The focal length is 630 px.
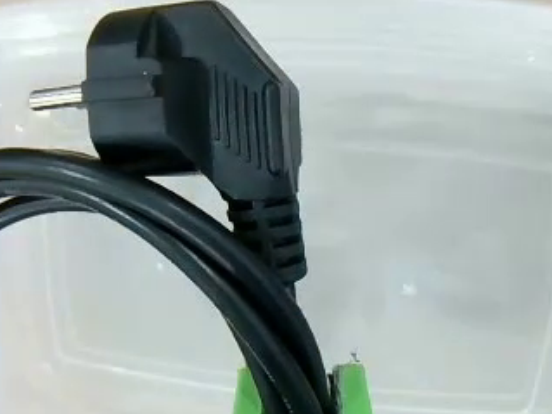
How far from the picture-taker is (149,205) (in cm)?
12.0

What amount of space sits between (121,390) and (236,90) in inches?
8.99

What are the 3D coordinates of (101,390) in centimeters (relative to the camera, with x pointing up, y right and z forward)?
(-9.3, -9.1, 30.5)

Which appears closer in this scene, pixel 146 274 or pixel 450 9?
pixel 450 9

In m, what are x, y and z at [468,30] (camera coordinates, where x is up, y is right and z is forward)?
(0.045, 0.047, 0.148)

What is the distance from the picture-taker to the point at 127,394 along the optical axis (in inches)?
11.97

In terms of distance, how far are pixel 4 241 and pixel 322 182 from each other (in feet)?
0.528

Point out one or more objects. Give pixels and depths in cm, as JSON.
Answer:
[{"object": "black plug-ended coil", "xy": [194, 106], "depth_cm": 11.7}]

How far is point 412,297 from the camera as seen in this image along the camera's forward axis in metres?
0.270

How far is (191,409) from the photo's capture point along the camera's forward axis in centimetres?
30.0

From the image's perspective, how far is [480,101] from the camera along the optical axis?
249 mm

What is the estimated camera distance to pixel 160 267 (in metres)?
0.291

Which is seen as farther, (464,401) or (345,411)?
(464,401)

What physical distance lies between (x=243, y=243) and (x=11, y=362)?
0.229m

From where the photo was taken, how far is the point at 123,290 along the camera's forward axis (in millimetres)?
297

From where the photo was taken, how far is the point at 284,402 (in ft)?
0.422

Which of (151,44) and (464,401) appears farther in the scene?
(464,401)

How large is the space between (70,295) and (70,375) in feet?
0.142
